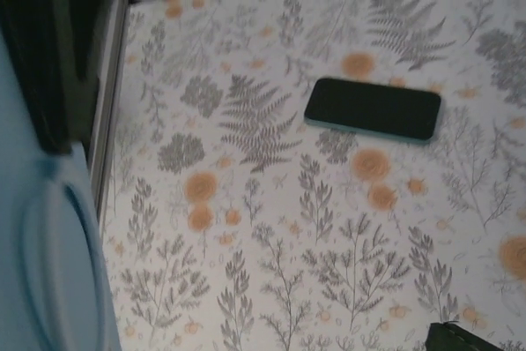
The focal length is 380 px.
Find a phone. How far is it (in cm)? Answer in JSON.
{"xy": [391, 112], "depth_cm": 43.1}
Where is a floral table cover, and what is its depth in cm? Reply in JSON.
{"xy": [306, 238], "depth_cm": 40.0}
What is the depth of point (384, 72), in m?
0.463
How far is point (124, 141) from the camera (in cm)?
49.9
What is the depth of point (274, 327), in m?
0.371
